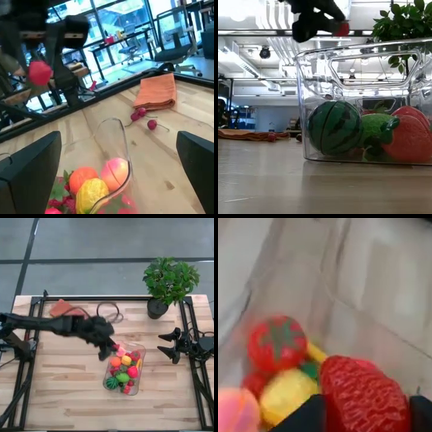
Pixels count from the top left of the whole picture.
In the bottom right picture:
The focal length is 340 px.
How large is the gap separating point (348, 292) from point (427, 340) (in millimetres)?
118

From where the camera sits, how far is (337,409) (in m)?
0.10

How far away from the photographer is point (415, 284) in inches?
18.16

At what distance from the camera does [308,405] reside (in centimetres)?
9.5

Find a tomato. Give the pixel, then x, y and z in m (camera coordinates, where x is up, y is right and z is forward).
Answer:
(276, 342), at (-0.016, -0.043, 0.298)

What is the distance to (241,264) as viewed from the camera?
38.5 cm

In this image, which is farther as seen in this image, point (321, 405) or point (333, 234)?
point (333, 234)

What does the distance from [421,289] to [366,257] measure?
8.7 cm

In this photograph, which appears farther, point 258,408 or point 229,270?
point 229,270

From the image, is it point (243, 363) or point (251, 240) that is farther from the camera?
point (251, 240)

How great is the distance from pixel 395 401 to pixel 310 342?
27.2 centimetres

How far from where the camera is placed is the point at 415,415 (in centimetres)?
9.3

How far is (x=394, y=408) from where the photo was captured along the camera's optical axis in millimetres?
96

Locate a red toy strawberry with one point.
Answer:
(363,415)

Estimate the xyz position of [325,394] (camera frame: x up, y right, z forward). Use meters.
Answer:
(-0.022, 0.000, 0.104)

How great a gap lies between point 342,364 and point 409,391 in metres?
0.29

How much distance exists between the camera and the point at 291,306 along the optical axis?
381 millimetres

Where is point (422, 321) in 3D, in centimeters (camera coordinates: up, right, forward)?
(0.4, 12.7, 43.5)

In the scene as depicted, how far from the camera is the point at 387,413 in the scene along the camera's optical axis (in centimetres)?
9.5
